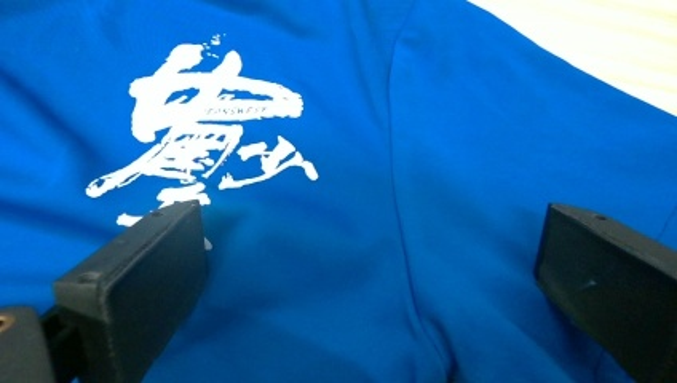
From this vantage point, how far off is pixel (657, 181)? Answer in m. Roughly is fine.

0.11

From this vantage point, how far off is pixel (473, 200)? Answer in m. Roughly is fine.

0.10

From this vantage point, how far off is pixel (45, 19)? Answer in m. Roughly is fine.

0.14

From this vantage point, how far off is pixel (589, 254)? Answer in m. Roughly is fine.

0.07

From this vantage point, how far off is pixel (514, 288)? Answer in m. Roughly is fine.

0.09

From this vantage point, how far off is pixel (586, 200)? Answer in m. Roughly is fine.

0.10

